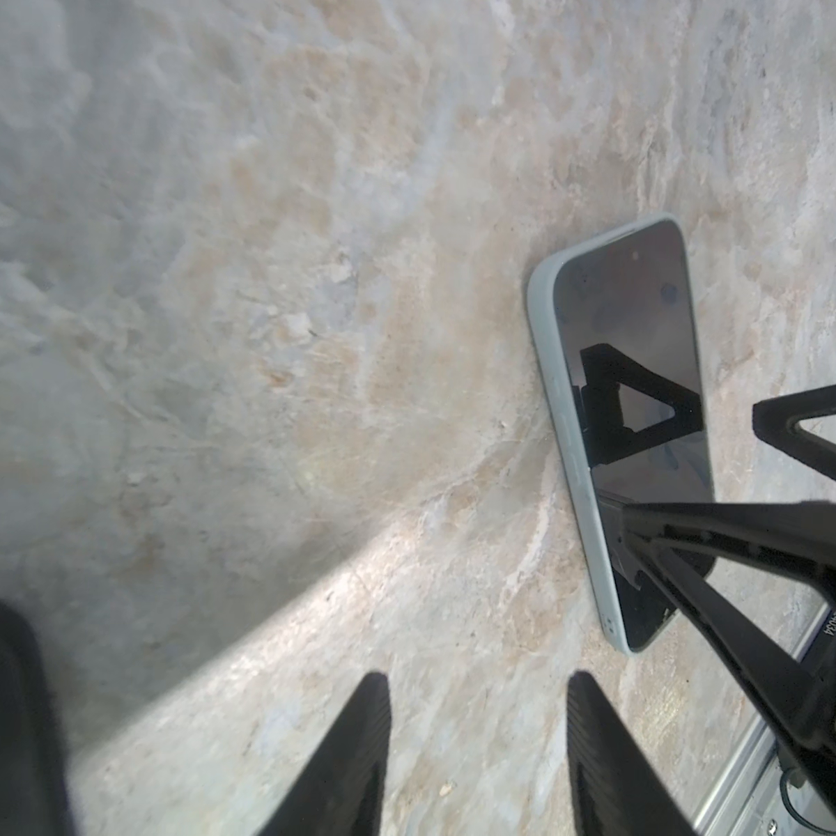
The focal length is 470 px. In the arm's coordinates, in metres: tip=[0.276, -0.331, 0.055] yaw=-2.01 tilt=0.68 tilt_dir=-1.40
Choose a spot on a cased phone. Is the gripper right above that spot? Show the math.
Cased phone: at (623, 405)
Going straight down, the gripper lands at: (384, 610)
Gap right in the image ≈ 0.088 m
Gap up in the image ≈ 0.051 m
Image right, in the arm's axes = (cos(yaw), sin(yaw)) = (cos(-2.01), sin(-2.01)) = (-0.425, -0.905)
Image up, in the arm's axes = (-sin(yaw), cos(yaw)) = (0.905, -0.425)
Move = gap right × image right + gap up × image up = 0.088 × (-0.425, -0.905) + 0.051 × (0.905, -0.425) = (0.009, -0.101) m
New position = tip + move = (0.276, -0.331) + (0.009, -0.101) = (0.285, -0.432) m
Length of the move = √(0.009² + (-0.101)²) = 0.101 m
Lined up (within 0.02 m)? 0.101 ≥ 0.02, so no
